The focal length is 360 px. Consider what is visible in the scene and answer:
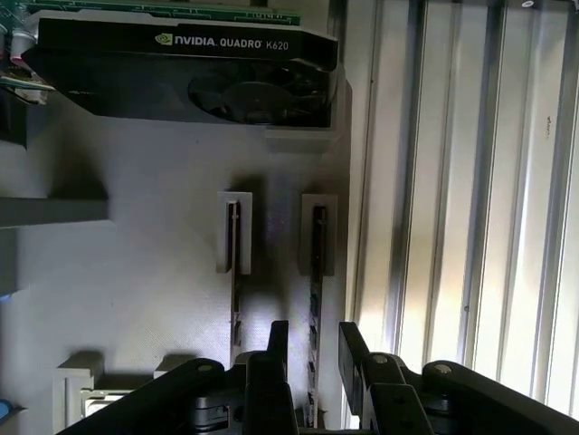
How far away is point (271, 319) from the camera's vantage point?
175 millimetres

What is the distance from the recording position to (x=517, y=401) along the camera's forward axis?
9.0 cm

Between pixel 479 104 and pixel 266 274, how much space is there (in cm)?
13.4

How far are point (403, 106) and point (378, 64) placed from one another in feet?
0.077

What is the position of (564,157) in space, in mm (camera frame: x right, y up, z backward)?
(139, 32, -179)

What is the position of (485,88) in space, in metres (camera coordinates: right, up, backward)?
(0.097, 0.066, -0.176)

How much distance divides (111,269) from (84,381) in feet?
0.174

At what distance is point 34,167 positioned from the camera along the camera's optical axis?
16.9 cm

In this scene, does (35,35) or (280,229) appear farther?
(280,229)

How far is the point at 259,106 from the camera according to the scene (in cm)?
13.2

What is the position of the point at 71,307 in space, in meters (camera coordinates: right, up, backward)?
(-0.107, -0.042, -0.173)

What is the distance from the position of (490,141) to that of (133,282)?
0.190m

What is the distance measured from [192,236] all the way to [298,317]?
0.213 feet

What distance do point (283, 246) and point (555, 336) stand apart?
5.93 inches

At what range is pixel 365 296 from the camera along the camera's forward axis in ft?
0.593

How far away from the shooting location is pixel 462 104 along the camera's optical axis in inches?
6.92

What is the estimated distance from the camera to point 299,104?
0.423 feet

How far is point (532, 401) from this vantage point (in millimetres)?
90

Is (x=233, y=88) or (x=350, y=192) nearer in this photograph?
(x=233, y=88)

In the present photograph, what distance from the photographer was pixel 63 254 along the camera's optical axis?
17.1 cm

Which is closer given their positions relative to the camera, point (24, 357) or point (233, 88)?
point (233, 88)
